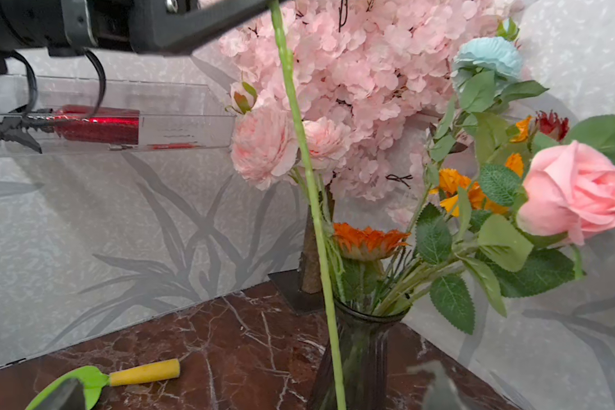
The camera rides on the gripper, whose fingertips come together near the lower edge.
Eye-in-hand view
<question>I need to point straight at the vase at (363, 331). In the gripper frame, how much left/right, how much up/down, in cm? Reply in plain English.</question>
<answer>To line the gripper up with the vase at (363, 331) in its own frame, it should move 12.5 centimetres right and 25.2 centimetres down.</answer>
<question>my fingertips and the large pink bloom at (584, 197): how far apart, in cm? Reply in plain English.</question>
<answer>The Euclidean distance from the gripper fingertips to the large pink bloom at (584, 197) is 22.0 centimetres.</answer>
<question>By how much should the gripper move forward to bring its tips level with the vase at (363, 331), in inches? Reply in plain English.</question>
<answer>The forward distance from the fingertips along the approach axis to the vase at (363, 331) is 10.0 inches.</answer>
